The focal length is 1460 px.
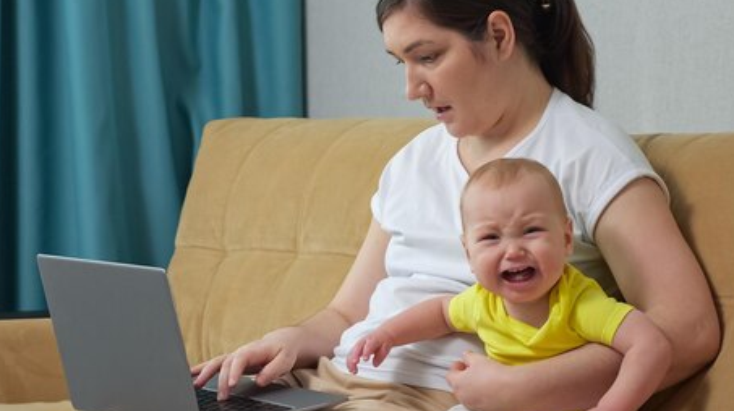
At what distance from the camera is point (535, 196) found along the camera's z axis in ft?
5.37

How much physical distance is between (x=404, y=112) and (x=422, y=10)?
129cm

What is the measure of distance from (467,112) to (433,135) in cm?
18

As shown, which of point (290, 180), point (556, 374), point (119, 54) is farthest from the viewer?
point (119, 54)

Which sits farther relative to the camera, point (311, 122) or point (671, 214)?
point (311, 122)

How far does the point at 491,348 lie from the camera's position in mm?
1708

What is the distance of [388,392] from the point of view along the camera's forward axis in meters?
1.81

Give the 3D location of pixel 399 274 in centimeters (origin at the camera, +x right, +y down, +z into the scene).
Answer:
(4, 9, 196)

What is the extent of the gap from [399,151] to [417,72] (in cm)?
38

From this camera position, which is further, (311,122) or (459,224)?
(311,122)

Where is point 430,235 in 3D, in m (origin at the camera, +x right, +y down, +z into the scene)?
(0.08, 0.04, 1.90)

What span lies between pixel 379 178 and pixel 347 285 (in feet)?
0.85

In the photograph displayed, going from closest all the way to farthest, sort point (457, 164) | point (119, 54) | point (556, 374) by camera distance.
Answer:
point (556, 374) < point (457, 164) < point (119, 54)

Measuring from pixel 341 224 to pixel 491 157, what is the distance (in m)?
0.60

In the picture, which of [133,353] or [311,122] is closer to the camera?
[133,353]

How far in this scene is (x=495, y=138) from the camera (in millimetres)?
1904

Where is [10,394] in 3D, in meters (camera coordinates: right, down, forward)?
(-0.65, 0.35, 2.65)

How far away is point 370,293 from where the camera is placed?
81.6 inches

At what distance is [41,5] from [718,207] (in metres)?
1.98

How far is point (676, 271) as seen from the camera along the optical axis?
1679mm

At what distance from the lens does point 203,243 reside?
2790 mm

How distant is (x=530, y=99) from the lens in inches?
74.6

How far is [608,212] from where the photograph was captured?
173 cm
